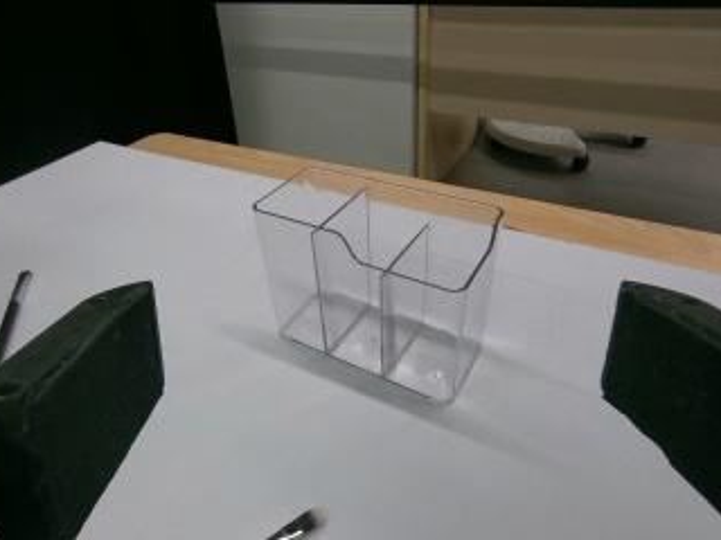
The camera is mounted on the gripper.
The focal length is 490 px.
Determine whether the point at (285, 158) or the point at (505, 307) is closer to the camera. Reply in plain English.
That would be the point at (505, 307).

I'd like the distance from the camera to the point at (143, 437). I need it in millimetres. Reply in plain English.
Around 271 mm.

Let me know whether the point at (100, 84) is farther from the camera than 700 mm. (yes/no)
Yes

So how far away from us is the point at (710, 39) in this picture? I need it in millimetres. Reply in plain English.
It's roughly 1115 mm from the lens.

